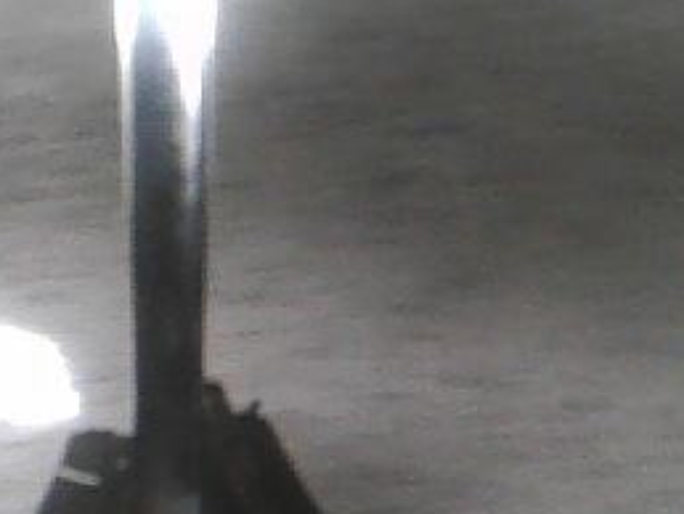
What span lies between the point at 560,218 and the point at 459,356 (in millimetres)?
28

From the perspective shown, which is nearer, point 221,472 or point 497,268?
point 221,472

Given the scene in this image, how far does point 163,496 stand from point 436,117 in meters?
0.126

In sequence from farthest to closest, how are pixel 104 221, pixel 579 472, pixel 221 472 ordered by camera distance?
pixel 579 472 → pixel 104 221 → pixel 221 472

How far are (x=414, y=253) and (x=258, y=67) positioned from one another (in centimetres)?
4.0

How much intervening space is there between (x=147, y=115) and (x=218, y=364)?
0.408 feet

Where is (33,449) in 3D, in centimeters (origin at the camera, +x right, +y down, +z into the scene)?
(-5.1, 3.2, 21.5)

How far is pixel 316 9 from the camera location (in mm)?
211

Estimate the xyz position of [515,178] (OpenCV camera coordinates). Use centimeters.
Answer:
(2.8, -1.3, 22.1)

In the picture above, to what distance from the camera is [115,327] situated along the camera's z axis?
0.213 meters

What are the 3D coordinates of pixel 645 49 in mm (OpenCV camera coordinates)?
(49, -34, 221)

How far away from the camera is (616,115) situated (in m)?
0.222

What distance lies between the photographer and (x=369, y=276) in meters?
0.219

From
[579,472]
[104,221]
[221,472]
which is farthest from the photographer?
[579,472]

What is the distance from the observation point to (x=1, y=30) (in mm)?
203

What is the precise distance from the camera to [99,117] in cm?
20.8

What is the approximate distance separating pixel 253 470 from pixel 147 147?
0.089 feet

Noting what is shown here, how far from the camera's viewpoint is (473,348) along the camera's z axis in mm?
224

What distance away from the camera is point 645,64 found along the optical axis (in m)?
0.221

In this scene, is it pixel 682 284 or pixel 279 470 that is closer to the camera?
pixel 279 470

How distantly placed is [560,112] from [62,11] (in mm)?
83

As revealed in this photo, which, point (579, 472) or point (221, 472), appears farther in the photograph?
point (579, 472)

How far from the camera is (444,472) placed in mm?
227
